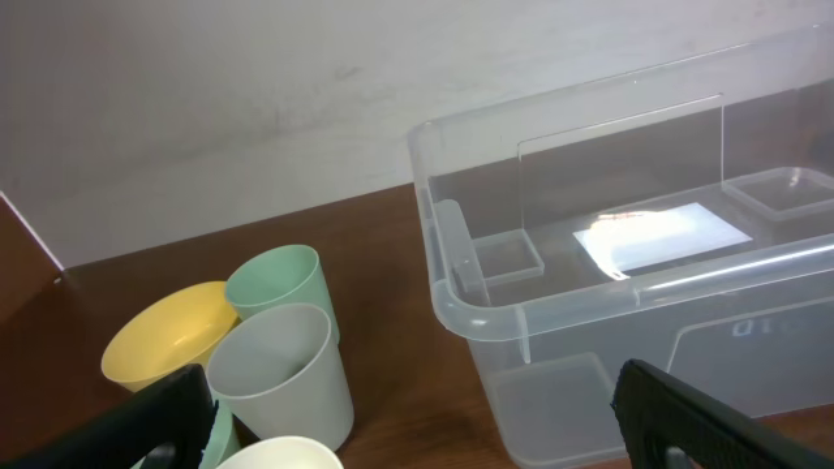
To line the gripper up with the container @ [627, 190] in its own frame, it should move 209 mm to the right and 73 mm down.
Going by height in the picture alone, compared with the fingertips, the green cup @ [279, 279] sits higher.
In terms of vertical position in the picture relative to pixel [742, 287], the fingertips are further down.
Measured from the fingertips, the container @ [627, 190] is 396 mm away.
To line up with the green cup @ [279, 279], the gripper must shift left.
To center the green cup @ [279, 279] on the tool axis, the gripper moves 119 mm to the left and 121 mm down.
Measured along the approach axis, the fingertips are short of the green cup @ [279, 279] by 237 mm.
